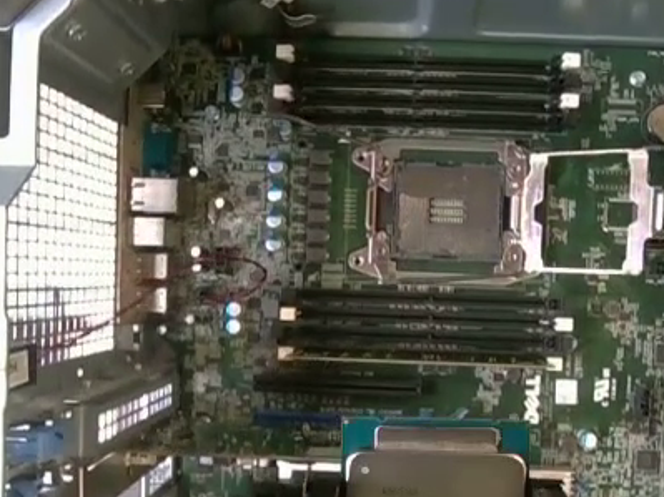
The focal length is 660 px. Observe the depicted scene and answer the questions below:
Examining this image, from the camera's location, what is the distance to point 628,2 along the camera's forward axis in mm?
301

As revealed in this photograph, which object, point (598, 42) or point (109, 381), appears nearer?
point (109, 381)

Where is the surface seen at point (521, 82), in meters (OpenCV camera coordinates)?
(0.101, -0.088, 0.350)

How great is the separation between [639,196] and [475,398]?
0.439 feet

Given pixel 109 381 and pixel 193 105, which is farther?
pixel 193 105

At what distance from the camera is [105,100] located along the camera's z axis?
319 millimetres

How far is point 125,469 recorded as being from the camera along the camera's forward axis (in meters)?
0.30

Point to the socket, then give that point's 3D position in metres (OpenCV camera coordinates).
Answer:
[443, 208], at (0.060, -0.021, 0.352)

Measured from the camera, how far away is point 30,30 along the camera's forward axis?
0.784ft

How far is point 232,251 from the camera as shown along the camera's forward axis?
0.36 meters

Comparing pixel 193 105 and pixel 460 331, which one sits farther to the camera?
pixel 193 105

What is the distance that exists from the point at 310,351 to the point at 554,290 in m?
0.14

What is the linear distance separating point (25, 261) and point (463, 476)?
185 mm

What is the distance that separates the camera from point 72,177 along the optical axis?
29.1 centimetres

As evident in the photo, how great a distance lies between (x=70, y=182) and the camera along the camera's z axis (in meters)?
0.29

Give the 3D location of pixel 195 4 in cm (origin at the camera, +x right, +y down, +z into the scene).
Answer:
(-6.5, -11.7, 33.2)

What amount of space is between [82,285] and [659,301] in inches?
11.40

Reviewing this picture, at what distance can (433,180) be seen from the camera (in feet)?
1.16
